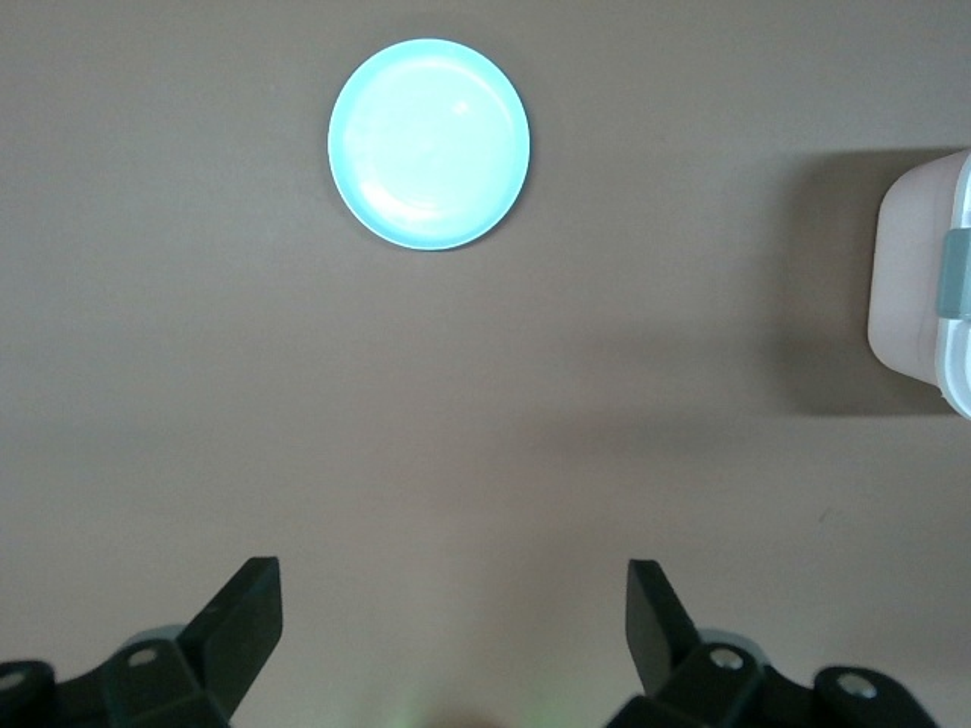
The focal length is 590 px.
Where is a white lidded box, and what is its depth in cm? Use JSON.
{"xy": [917, 288], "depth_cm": 48.2}
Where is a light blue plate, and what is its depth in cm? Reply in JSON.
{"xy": [430, 144], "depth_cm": 54.8}
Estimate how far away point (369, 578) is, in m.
0.633
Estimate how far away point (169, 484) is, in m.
0.618
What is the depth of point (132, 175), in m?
0.562
